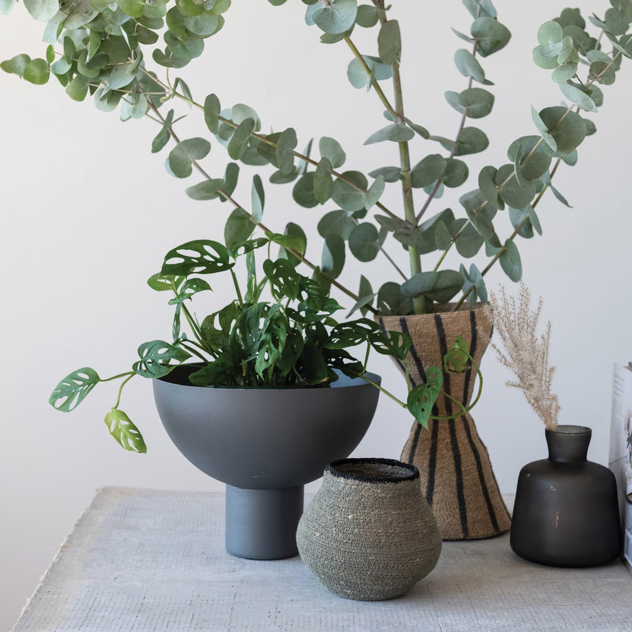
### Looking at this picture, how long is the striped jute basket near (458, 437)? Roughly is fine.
roughly 1 ft

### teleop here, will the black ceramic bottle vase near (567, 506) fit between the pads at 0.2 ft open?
nope

